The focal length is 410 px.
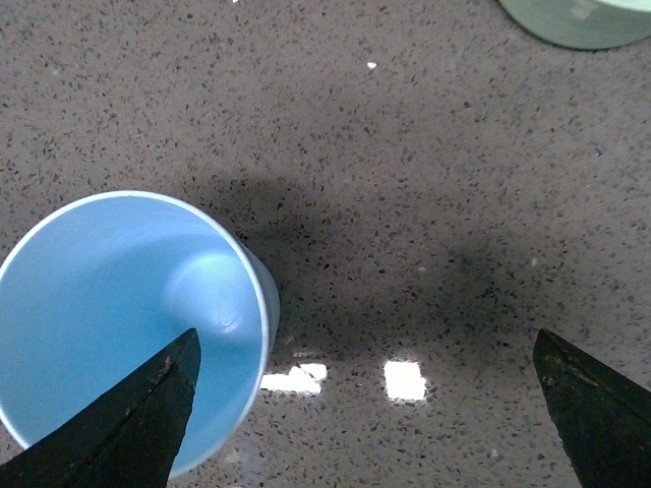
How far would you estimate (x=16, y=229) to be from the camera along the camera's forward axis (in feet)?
0.628

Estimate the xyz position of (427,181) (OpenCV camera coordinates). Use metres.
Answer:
(0.046, -0.031, 0.185)

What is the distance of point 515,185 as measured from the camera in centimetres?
18.4

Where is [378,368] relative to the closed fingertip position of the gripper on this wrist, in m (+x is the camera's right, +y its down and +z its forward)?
(0.016, 0.031, 0.080)

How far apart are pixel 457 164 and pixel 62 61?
197 mm

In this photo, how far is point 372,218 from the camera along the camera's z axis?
18.5cm

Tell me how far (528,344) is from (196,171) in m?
0.170

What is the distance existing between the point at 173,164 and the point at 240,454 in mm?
137

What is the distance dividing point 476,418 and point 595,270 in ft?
0.278

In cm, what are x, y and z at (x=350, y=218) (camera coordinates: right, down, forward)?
(1.1, -1.4, 18.6)

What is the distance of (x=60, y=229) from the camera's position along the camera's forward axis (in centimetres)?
11.1

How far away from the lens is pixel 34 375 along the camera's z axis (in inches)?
4.51

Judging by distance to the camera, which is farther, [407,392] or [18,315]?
[407,392]

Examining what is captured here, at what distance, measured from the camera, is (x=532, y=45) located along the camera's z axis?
18.8 centimetres

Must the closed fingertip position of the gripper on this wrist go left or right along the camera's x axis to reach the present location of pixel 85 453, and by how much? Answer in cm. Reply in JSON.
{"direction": "left", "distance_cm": 4.4}

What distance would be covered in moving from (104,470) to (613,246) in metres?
0.205

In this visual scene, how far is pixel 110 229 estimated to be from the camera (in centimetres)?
12.5

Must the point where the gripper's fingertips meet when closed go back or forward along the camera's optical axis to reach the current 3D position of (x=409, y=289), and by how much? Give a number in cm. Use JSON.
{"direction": "forward", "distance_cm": 8.2}

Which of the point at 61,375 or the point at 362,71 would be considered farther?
the point at 362,71

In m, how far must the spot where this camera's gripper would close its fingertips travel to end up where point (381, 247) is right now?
0.089

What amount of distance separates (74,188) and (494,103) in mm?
202

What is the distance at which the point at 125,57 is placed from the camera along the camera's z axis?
19.5 cm

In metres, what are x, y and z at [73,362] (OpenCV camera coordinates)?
(-0.080, 0.036, 0.128)

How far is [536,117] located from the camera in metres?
0.185
